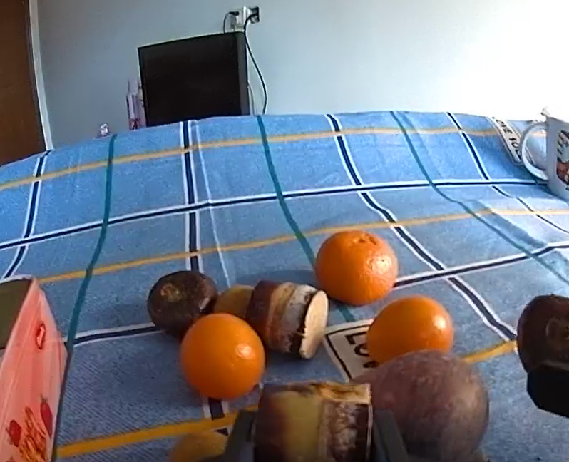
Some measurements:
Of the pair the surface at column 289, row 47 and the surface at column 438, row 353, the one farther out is the surface at column 289, row 47.
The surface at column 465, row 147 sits 46.7 cm from the camera.
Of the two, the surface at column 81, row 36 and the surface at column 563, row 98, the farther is the surface at column 81, row 36.
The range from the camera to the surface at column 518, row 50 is 104.7 cm.
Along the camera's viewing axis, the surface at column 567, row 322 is 13.5 cm out.
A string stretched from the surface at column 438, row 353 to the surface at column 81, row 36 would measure 351.7 cm.
